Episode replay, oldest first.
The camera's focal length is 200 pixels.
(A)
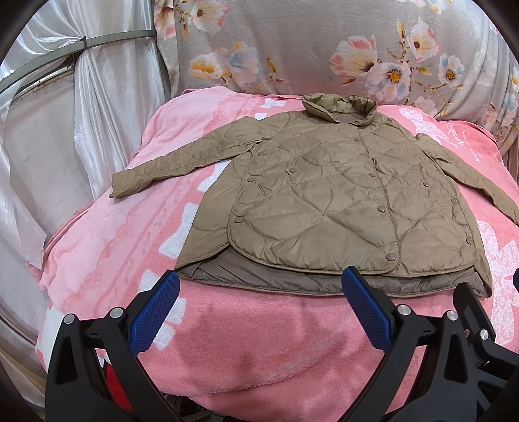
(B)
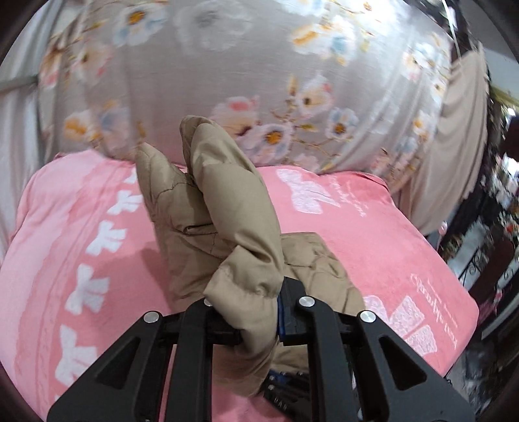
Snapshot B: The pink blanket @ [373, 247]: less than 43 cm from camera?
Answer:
no
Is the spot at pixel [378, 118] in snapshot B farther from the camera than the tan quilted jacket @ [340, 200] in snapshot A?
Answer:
yes
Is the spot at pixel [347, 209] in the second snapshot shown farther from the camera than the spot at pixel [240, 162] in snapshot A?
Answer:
yes
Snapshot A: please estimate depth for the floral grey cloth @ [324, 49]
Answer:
48.6 cm
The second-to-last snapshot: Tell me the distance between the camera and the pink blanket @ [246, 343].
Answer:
18.5 cm
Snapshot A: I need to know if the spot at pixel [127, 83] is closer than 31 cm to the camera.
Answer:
no
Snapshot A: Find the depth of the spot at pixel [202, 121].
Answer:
57.8 cm
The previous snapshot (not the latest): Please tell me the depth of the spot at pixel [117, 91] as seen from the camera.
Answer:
42.7 cm
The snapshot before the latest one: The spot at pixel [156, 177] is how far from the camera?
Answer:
41.8 cm
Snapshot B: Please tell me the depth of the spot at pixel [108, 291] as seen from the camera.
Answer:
27.4 cm
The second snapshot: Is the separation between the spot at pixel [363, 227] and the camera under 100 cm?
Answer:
yes
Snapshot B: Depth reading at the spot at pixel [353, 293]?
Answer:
33.0 cm
